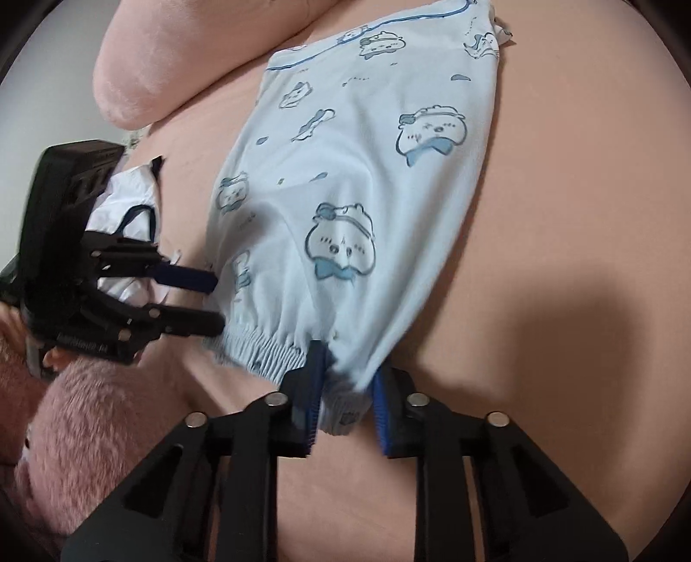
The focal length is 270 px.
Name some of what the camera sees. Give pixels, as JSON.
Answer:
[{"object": "pink pillow", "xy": [173, 65]}, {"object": "fluffy pink plush", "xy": [99, 432]}]

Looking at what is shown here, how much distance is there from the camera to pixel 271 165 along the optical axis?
16.7cm

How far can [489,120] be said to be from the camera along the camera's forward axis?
11.1 cm

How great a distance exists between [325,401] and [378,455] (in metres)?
0.039

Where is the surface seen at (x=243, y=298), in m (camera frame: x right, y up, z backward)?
(-0.060, -0.005, -0.150)

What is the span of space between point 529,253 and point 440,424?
83 millimetres

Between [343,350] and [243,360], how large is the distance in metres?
0.068

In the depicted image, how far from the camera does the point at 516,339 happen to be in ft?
0.304

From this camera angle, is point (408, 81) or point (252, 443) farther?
point (408, 81)

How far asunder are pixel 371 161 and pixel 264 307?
0.096m

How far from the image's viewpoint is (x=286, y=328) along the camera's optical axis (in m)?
0.132

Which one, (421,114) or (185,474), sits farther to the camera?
(421,114)

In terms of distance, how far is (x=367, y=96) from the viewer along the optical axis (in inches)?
5.54

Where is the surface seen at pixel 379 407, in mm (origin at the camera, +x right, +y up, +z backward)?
(12, -41, -85)

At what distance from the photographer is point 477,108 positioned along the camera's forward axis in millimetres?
110

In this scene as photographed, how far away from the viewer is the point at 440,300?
113 millimetres

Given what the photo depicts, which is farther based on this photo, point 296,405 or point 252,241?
point 252,241

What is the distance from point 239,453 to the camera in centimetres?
5.5
